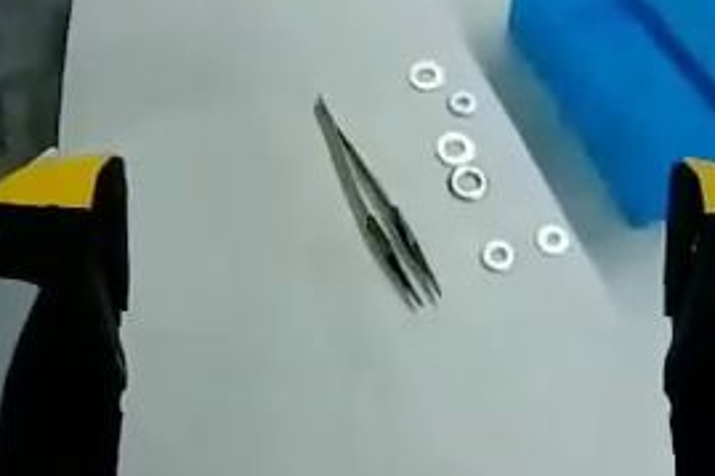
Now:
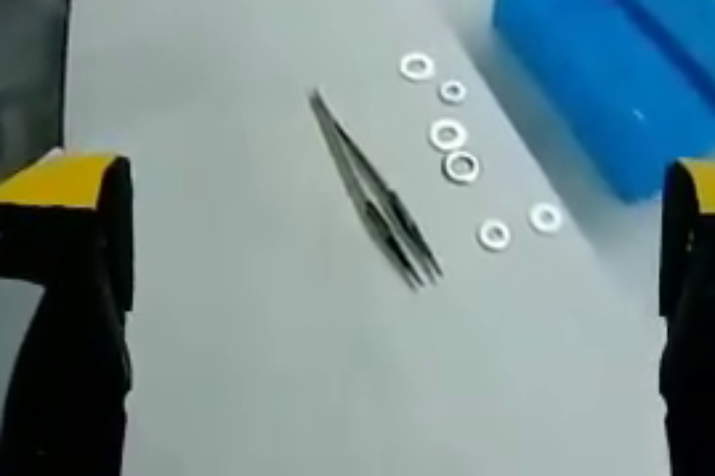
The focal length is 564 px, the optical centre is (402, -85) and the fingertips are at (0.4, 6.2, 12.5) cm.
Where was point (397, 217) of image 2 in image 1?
[398, 233]
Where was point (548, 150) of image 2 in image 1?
[558, 168]
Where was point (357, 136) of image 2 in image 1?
[361, 147]
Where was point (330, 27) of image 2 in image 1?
[340, 32]
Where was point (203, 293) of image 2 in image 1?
[199, 302]
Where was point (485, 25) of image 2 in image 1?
[498, 35]
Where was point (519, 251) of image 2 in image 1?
[523, 273]
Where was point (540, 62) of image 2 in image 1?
[555, 76]
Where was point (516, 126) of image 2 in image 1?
[527, 142]
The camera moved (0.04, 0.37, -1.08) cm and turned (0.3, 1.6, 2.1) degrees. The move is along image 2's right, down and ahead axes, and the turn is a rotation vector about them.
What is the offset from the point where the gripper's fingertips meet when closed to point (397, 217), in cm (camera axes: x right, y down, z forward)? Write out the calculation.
In image 1: (398, 233)
Lens distortion: too large to triangulate
Estimated depth ≈ 23.5 cm
Right of the camera ≈ -0.3 cm
Down from the camera ≈ 14.0 cm
Offset = (right, down, depth) − fingertips = (-0.3, 14.0, 23.5) − (0.4, 6.2, 12.5) = (-0.7, 7.8, 11.0) cm
Would closing now pinch that exact spot? no
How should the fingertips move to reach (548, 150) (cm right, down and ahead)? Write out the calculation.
In image 1: (558, 168)
Lens distortion: too large to triangulate
Estimated depth ≈ 27.1 cm
Right of the camera ≈ 7.7 cm
Down from the camera ≈ 12.3 cm
Offset = (right, down, depth) − fingertips = (7.7, 12.3, 27.1) − (0.4, 6.2, 12.5) = (7.3, 6.1, 14.6) cm
Would closing now pinch that exact spot? no
